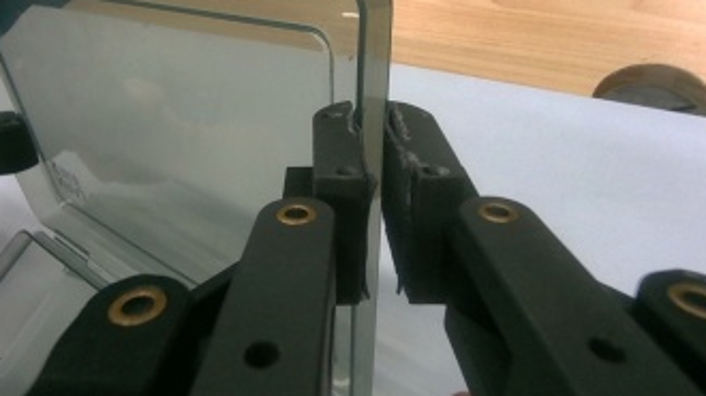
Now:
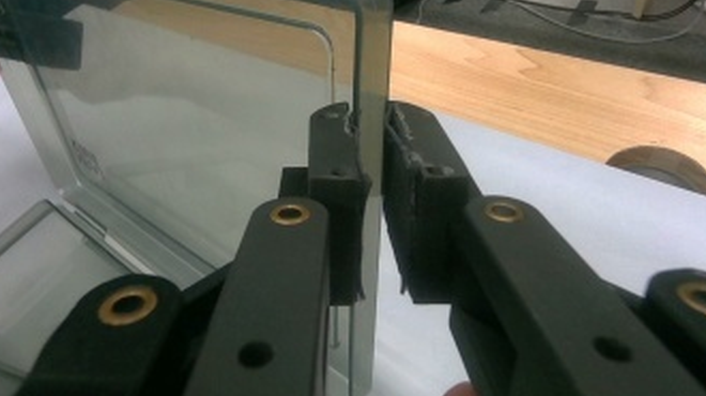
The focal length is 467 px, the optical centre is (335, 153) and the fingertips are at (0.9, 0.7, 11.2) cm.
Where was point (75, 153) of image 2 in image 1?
[55, 176]
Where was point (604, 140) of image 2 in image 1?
[590, 65]
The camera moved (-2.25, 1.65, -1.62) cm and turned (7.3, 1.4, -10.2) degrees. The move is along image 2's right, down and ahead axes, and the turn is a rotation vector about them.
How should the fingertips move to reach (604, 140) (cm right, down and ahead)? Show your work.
In image 1: (590, 65)
Lens distortion: small
Without the rotation = (590, 65) rotated by (-7.3, -1.4, 10.2) degrees = (579, 170)
Shift in y = 170 − 140 = 30 px
Pixels from centre = 170 − 153 = 17 px
Depth = (focal length × move down − pixels from centre × move ahead) ÷ shift = (467 × 1.65 − 17 × (-1.62)) ÷ 30 = (770.55 − (-27.54)) ÷ 30 = 798.09 ÷ 30 = 26.6 cm
Right of the camera ≈ 15.5 cm
Down from the camera ≈ -0.8 cm
From the fingertips = (right, down, depth) − fingertips = (15.5, -0.8, 26.6) − (0.9, 0.7, 11.2) = (14.6, -1.5, 15.4) cm
Between the fingers? no
